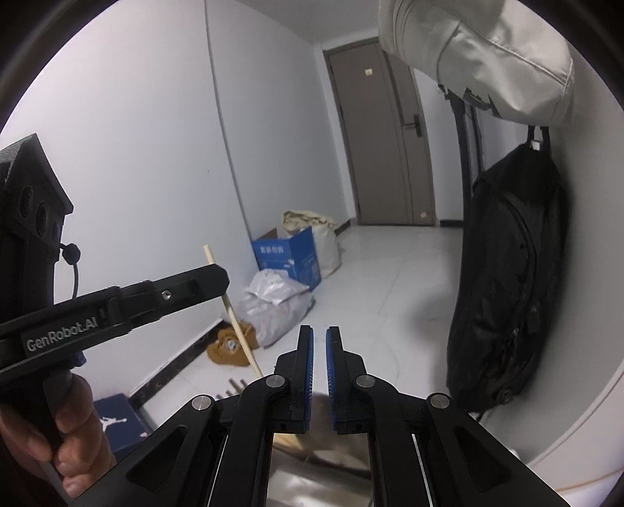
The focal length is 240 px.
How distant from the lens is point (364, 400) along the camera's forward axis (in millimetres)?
72

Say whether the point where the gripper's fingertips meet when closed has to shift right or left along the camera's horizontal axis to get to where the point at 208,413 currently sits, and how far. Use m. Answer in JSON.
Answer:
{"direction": "left", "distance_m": 0.035}

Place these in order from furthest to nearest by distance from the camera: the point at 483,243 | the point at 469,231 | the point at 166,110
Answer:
the point at 166,110 > the point at 469,231 > the point at 483,243

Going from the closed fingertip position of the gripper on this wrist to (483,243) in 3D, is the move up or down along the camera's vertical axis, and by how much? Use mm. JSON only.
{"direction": "up", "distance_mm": 76}

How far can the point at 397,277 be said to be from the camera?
144.8cm

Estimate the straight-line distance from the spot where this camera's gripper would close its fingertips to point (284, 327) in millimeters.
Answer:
1052

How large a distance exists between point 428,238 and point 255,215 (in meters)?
1.437

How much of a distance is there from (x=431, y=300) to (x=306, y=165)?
1.411 metres

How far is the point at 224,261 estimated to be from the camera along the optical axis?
48.99 inches

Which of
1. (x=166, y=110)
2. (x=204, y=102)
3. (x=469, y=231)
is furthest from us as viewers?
(x=204, y=102)

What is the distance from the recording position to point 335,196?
7.506 ft

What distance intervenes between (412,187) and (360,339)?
1.722 metres

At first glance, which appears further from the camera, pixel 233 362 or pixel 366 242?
pixel 366 242

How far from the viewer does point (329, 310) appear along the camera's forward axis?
1.282 m

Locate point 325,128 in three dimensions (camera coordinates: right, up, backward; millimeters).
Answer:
(54, 1380, -2044)

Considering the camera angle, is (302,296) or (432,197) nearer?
(302,296)

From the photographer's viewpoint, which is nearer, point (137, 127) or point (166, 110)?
point (137, 127)

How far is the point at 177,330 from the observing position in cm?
100.8

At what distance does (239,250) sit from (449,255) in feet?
4.675

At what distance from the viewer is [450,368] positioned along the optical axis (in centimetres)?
41.8

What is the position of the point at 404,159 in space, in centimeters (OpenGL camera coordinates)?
(81.1, 106.4, -203.0)

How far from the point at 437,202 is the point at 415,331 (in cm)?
158.5

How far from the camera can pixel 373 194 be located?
7.767 ft

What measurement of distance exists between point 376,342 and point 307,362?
3.218 feet

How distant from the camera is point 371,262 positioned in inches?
67.79

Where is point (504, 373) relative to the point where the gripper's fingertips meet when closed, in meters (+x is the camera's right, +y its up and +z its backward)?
(0.279, -0.119, -0.130)

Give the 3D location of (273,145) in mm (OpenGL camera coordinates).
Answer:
(-321, 872, -1489)
